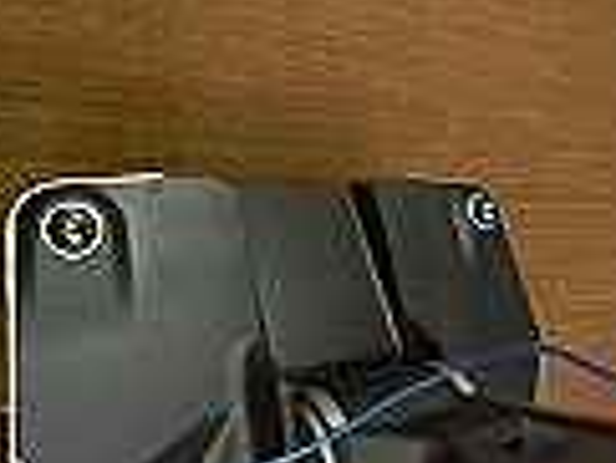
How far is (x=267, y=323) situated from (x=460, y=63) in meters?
0.89

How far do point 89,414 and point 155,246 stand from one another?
167 mm

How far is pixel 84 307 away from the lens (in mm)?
435

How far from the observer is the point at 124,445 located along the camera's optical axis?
41.9 cm

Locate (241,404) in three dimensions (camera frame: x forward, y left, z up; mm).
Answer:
(455, 65, -171)

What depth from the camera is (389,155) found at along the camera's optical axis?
1.00 meters

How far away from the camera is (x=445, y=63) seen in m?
1.11

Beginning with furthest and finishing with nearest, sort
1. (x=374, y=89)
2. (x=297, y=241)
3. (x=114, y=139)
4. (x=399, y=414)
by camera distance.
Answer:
(x=374, y=89) > (x=114, y=139) > (x=297, y=241) > (x=399, y=414)

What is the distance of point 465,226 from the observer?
0.67m

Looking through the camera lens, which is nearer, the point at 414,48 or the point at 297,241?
the point at 297,241

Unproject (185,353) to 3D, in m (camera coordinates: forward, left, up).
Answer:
(0.457, 0.121, -0.121)

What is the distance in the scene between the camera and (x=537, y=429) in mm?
336

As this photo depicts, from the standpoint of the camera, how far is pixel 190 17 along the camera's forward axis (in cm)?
86.7

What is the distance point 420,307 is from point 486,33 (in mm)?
947

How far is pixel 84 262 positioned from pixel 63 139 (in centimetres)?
37.5

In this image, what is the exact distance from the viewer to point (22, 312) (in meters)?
0.41

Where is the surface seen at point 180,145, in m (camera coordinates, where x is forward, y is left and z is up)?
(0.807, 0.222, 0.151)

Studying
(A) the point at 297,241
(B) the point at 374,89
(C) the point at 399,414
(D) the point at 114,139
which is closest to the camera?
(C) the point at 399,414

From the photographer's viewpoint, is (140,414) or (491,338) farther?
(491,338)

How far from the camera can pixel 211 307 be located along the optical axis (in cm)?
48.0

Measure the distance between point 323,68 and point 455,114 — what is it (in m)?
0.35

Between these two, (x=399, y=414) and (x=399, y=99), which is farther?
(x=399, y=99)

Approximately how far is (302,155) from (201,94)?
0.725ft
